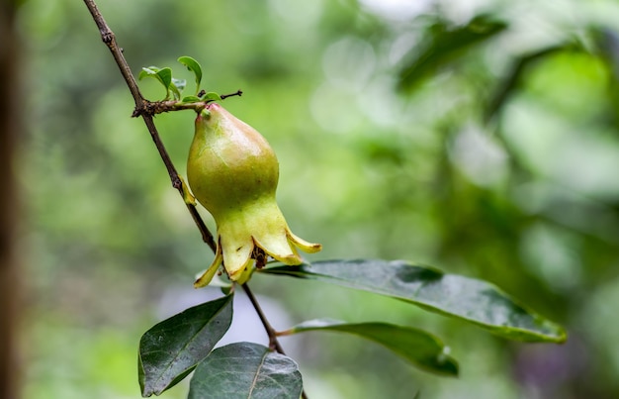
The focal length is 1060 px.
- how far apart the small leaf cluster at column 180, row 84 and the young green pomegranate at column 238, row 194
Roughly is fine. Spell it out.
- three centimetres
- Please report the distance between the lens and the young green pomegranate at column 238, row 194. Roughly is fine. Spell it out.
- twenty-three centimetres
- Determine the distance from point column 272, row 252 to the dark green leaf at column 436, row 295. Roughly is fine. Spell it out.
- five centimetres
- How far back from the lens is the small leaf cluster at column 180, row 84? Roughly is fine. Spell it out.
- twenty-four centimetres
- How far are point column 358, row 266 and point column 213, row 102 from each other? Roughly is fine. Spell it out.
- six centimetres
